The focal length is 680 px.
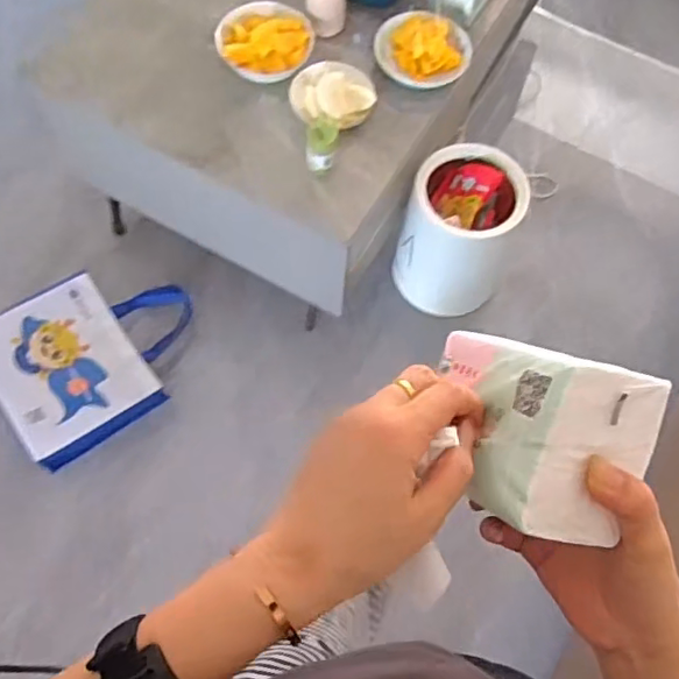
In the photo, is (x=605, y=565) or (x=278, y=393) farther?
(x=278, y=393)

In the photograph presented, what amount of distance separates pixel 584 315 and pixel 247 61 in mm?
994

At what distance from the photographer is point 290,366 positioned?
61.39 inches

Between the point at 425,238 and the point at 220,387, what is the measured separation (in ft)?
1.857

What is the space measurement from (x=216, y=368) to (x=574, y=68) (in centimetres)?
127.3

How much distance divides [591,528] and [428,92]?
113.2 cm

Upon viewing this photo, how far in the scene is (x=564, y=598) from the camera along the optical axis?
1.279 ft

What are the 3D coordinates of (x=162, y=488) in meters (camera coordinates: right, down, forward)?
(-0.379, 0.325, 1.428)

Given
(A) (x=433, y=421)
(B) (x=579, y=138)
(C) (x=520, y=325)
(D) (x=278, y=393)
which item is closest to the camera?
(A) (x=433, y=421)

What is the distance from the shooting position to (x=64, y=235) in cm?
180.6

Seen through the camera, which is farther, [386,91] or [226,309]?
[226,309]

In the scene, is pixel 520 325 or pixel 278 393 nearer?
pixel 278 393

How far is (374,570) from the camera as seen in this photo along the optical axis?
31.8 centimetres

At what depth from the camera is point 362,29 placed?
4.945 ft

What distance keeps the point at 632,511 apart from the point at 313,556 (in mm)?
161

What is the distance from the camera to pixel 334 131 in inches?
46.39

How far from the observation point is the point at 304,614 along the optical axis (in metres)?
0.308

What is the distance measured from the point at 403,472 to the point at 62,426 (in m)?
1.308

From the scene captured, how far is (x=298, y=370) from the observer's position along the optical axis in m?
1.553

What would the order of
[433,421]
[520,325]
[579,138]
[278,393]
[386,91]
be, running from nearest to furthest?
[433,421] → [386,91] → [278,393] → [520,325] → [579,138]

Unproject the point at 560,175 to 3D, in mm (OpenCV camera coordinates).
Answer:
(577, -418, 1817)

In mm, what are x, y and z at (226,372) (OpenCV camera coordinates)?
(-262, 84, 1566)

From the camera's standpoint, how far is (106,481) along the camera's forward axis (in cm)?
144.7
